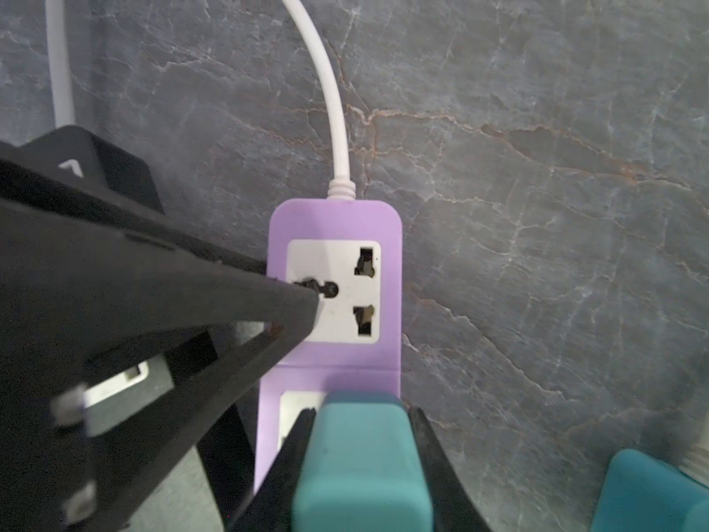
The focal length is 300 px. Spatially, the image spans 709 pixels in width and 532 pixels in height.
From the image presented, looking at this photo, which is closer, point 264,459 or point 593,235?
point 264,459

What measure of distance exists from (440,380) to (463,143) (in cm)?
10.3

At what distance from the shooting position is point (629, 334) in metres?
0.131

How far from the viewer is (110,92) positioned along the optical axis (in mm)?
150

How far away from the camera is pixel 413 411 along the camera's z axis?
8.9 cm

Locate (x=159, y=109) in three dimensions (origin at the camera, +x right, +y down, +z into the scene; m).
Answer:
(-0.097, -0.073, 0.148)

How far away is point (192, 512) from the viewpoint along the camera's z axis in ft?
0.340

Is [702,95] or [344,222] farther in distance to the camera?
[702,95]

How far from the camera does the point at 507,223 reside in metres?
0.136

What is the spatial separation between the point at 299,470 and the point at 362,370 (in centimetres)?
3.7

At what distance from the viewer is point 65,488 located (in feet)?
0.167

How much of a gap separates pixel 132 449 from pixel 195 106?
141mm

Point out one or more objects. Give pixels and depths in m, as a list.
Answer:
- teal plug [356,464]: 0.063 m
- purple power strip [339,224]: 0.107 m

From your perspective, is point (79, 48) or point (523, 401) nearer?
point (523, 401)

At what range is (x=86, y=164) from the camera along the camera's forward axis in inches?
4.50

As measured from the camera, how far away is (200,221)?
14.3 cm

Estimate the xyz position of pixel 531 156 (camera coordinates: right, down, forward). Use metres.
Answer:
(0.084, -0.048, 0.138)

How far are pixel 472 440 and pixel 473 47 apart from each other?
17.1cm
